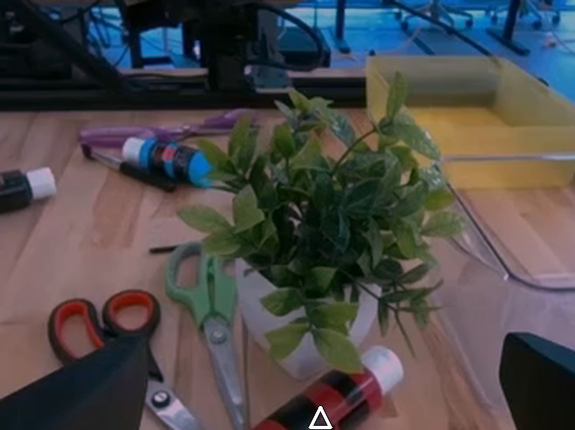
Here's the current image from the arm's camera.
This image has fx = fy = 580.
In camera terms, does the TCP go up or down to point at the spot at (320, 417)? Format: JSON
{"value": "down"}
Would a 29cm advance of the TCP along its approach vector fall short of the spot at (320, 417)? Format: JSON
{"value": false}
